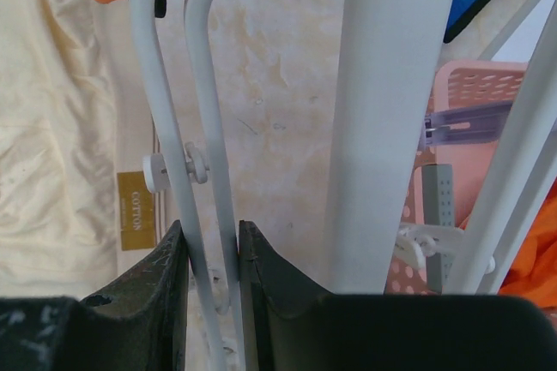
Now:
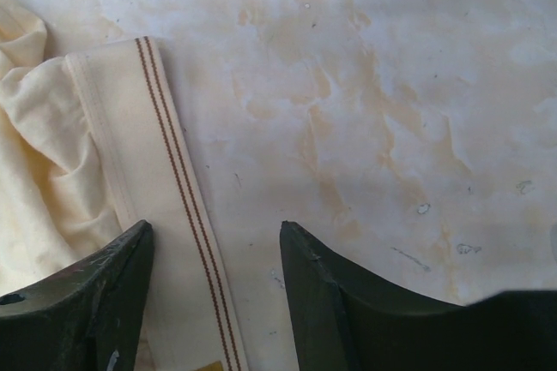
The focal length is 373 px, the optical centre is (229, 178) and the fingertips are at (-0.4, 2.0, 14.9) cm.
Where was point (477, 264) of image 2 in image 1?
[282, 135]
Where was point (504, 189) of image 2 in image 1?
[303, 99]
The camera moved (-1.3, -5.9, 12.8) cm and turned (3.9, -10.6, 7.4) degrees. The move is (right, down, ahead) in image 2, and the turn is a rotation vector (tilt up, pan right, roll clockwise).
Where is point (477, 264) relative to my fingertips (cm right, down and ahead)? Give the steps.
Match in image 1: (282, 135)
Lens distortion: small
Corrected for the turn = (282, 135) rotated by (-3.9, 10.6, -7.4) degrees = (350, 148)
Disparity in x = 350 − 477 = -127 px
Pixels from centre = 350 − 229 = 121 px
Depth = (focal length × move right − pixels from centre × move ahead) ÷ disparity = (373 × (-1.3) − 121 × 12.8) ÷ (-127) = (-484.9 − 1548.8) ÷ (-127) = -2033.7 ÷ (-127) = 16.0 cm
Right of the camera ≈ 10.8 cm
Down from the camera ≈ 3.8 cm
From the fingertips = (right, down, depth) − fingertips = (10.8, 3.8, 16.0) − (-0.4, 2.0, 14.9) = (11.2, 1.8, 1.1) cm
Between the fingers? no
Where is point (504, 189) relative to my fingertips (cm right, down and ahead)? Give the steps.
Match in image 1: (303, 99)
Lens distortion: small
Corrected for the turn = (303, 99) rotated by (-3.9, 10.6, -7.4) degrees = (367, 108)
Disparity in x = 367 − 504 = -137 px
Pixels from centre = 367 − 229 = 138 px
Depth = (focal length × move right − pixels from centre × move ahead) ÷ disparity = (373 × (-1.3) − 138 × 12.8) ÷ (-137) = (-484.9 − 1766.4) ÷ (-137) = -2251.3 ÷ (-137) = 16.4 cm
Right of the camera ≈ 12.3 cm
Down from the camera ≈ 0.5 cm
From the fingertips = (right, down, depth) − fingertips = (12.3, 0.5, 16.4) − (-0.4, 2.0, 14.9) = (12.7, -1.5, 1.5) cm
Between the fingers? no
